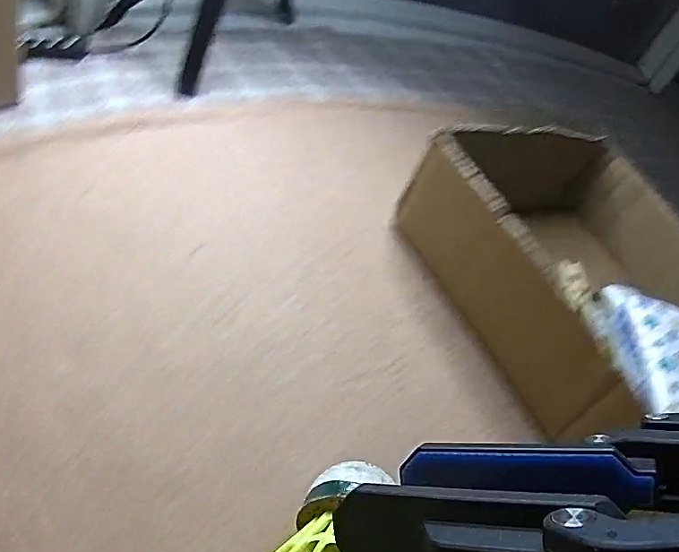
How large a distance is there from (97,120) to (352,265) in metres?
0.19

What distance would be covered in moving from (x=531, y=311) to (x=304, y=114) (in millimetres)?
218

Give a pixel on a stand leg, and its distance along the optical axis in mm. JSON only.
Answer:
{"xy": [202, 31], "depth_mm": 346}

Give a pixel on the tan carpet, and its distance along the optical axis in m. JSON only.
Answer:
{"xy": [9, 387], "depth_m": 0.187}

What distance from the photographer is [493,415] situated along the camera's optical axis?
0.24m

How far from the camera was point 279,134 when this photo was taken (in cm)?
34.6

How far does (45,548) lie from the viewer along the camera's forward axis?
5.95 inches

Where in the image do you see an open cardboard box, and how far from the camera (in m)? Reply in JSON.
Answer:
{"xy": [502, 253], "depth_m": 0.243}

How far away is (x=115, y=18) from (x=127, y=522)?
392mm

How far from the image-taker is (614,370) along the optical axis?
7.75 inches

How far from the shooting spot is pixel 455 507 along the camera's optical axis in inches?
3.18

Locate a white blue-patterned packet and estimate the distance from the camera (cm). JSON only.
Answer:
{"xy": [663, 351], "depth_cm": 22.2}

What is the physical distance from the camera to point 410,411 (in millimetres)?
232

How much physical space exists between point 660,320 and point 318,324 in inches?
6.46

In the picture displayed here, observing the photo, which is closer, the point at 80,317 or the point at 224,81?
the point at 80,317

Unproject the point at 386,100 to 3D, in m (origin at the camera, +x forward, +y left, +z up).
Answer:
(0.425, -0.033, 0.141)

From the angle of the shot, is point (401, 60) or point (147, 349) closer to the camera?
point (147, 349)

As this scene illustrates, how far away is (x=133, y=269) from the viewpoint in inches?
9.53

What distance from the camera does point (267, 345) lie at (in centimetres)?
23.4

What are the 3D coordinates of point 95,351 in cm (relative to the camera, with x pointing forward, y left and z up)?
(20.9, 10.0, -2.6)

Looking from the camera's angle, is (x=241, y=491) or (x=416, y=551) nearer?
(x=416, y=551)
